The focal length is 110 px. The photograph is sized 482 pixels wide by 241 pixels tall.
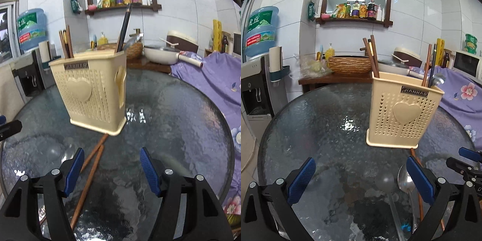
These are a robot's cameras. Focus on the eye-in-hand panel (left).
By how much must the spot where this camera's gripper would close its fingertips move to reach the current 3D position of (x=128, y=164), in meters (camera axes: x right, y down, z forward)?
(0.024, 0.040, 0.056)

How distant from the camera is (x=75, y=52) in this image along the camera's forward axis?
78.3cm

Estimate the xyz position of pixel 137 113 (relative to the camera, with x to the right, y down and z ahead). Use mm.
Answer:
(43, -18, 294)

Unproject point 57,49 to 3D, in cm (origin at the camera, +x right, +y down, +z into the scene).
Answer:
(-54.4, -63.6, 76.2)

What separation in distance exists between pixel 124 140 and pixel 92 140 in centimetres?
6.5

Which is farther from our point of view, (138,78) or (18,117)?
(138,78)

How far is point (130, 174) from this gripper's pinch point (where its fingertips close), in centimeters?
7.2

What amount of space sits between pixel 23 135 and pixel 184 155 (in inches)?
15.81

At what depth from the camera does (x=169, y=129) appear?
0.806ft

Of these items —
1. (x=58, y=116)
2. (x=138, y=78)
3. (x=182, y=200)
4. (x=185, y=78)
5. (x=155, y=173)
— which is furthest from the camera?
(x=185, y=78)

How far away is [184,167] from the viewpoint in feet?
0.560

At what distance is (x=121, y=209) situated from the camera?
12.7 centimetres

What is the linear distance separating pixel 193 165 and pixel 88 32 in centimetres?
139.7

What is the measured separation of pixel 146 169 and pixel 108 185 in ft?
0.313

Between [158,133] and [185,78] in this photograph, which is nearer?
[158,133]

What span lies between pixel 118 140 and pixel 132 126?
0.051 m

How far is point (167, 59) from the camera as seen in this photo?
25.61 inches

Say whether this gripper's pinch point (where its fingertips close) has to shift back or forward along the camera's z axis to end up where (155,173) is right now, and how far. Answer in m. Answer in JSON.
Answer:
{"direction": "back", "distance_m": 0.054}

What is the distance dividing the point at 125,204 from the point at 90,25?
4.680 ft

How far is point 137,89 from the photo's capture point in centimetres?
40.2

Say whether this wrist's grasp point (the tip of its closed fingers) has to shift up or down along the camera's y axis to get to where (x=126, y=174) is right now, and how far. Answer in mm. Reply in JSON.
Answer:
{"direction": "down", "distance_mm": 52}

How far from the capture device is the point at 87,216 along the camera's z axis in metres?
0.116

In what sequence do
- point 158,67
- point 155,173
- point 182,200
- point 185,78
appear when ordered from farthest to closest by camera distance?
1. point 158,67
2. point 185,78
3. point 182,200
4. point 155,173

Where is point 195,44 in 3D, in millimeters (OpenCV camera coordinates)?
(659, -638, 656)

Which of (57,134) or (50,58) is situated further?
(50,58)

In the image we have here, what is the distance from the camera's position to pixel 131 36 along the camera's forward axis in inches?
32.50

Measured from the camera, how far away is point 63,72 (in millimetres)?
173
